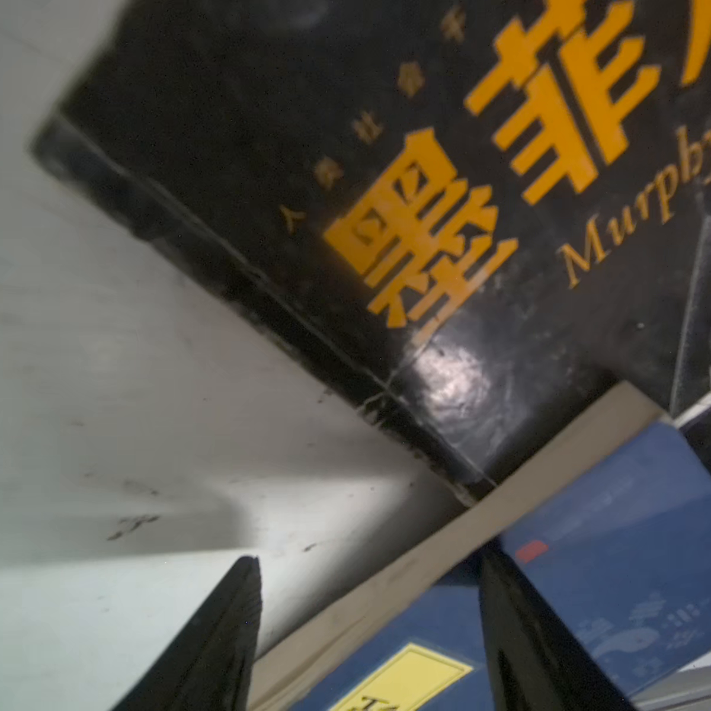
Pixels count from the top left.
[request] If a spotlight crossed the photo starting at the left edge, would it light the book seen at 510,203 after or before lighting the centre?
[reply] after
[request] Reading the image line by line, starting at the top like a page of text, which of the book seen at 510,203 or the yellow label seen at 419,672 comes later?
[reply] the yellow label
[request] Towing the yellow label seen at 419,672 and the book seen at 510,203 away from the lens together, is the yellow label seen at 419,672 the trailing one?
[reply] no
[request] Which side of the photo, bottom or top, should a crop start from so that the yellow label seen at 419,672 disappears before the book seen at 510,203?
[reply] bottom
[request] Switching sharp focus from the yellow label seen at 419,672 to the book seen at 510,203, should the focus distance move nearer or farther?
[reply] nearer
